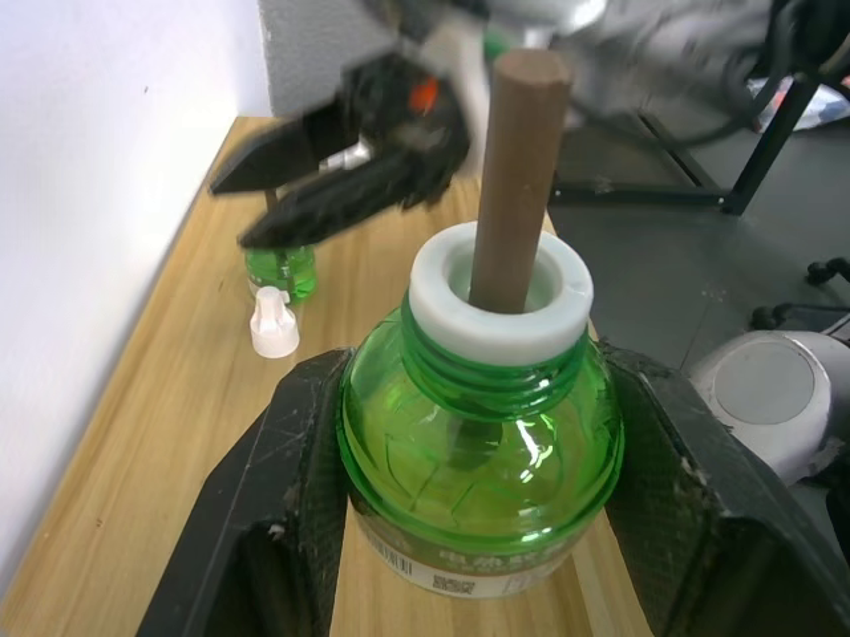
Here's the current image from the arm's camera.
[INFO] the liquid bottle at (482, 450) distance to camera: 7 cm
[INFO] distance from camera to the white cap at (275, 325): 29 cm
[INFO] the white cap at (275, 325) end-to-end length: 4 cm
